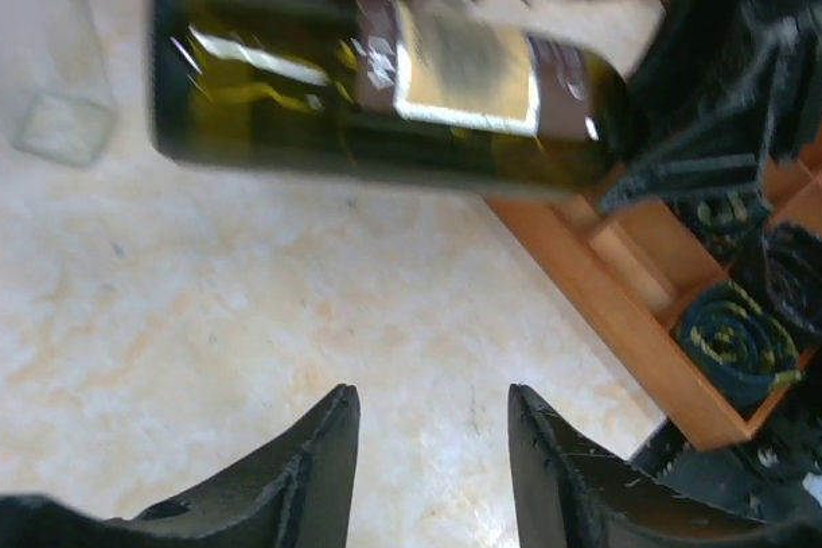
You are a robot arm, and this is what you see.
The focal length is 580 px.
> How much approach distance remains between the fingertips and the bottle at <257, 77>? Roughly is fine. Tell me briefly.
Roughly 11 cm ahead of the tips.
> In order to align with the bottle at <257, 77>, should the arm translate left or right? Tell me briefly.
left
